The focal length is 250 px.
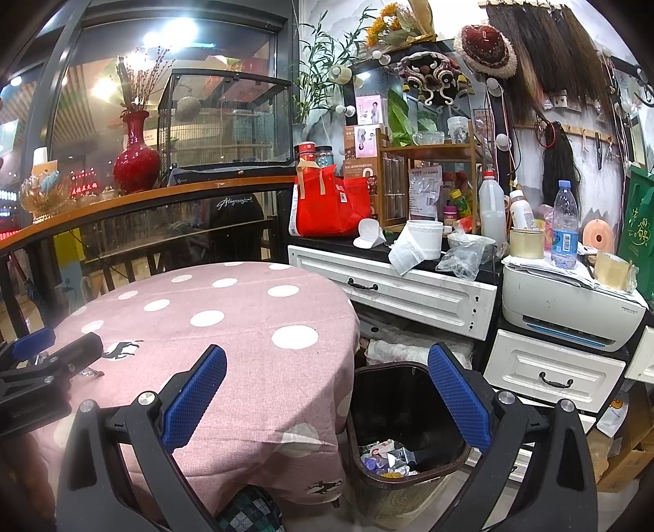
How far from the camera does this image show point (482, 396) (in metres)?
0.067

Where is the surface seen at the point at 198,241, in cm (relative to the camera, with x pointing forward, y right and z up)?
(131.5, -75.4, 19.8)

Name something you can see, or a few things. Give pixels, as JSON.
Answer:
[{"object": "dark plastic trash bin", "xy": [359, 454]}]

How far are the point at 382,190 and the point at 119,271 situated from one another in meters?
1.308

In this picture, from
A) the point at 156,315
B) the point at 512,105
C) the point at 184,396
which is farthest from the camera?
the point at 512,105

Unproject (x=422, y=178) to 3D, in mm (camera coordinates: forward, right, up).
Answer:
(775, 323, 332)

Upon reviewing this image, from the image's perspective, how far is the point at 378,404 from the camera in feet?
1.833

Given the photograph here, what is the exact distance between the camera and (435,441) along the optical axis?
425mm

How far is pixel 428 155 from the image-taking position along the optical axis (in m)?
0.767

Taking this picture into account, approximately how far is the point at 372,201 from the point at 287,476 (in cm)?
93.4

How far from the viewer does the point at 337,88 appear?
103.1 cm

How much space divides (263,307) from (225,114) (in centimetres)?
112.6

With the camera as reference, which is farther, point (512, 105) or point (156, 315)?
point (512, 105)

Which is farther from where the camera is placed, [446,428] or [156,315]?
[156,315]

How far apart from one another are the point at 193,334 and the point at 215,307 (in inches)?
4.37

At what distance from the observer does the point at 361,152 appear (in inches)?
36.98

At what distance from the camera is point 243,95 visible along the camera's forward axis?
3.301ft

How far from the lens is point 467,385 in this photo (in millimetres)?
75
